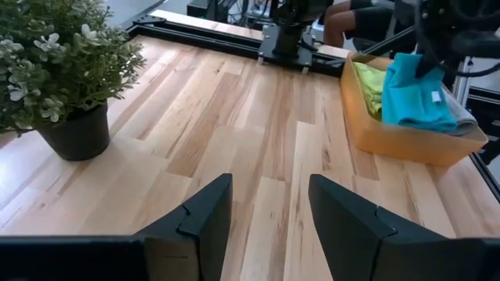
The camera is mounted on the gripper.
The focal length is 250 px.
I can touch the lime green towel seen at (369, 83) with my fingertips by moving 20.1 centimetres right, 0.1 centimetres up and 37.0 centimetres forward.
Right now, the tray seen at (391, 139) is 35.8 centimetres from the gripper tips.
Moving straight along its axis, the tool tip reaches the level of the teal towel seen at (414, 96) after 28.2 centimetres.
I need to move sideways to line up with the teal towel seen at (414, 96), and the move is 23.3 centimetres right.
